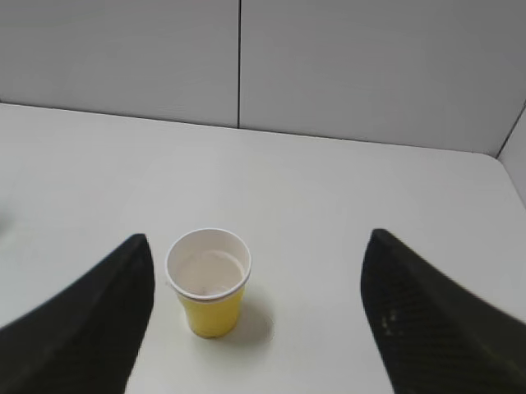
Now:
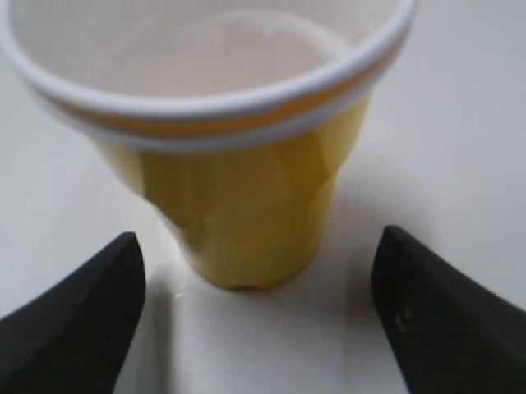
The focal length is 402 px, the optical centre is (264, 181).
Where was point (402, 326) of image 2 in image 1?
on the gripper
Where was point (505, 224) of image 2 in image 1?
[296, 314]
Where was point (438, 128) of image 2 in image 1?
[280, 279]
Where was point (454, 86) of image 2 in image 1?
[288, 262]
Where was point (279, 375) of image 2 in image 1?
[224, 364]
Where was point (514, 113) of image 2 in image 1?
[306, 273]
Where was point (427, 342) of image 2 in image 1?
on the gripper
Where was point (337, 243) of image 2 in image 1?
[244, 323]
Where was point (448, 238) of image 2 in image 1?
[278, 320]
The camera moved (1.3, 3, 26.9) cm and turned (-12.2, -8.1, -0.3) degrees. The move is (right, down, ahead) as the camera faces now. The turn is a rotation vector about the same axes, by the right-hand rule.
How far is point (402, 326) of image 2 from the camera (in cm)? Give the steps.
In image 1: it moves with the camera, so can't triangulate
Depth ≈ 10.4 cm
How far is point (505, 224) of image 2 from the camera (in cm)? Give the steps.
In image 1: (296, 314)
Lens distortion: small
Corrected for the turn = (296, 314) rotated by (12.2, 8.1, 0.3) degrees = (351, 226)
Parallax in x = 351 − 505 = -154 px
Pixels from centre = 351 − 264 = 87 px
Depth = (focal length × move right − pixels from centre × move ahead) ÷ parallax = (402 × 1.3 − 87 × 26.9) ÷ (-154) = (522.6 − 2340.3) ÷ (-154) = -1817.7 ÷ (-154) = 11.8 cm
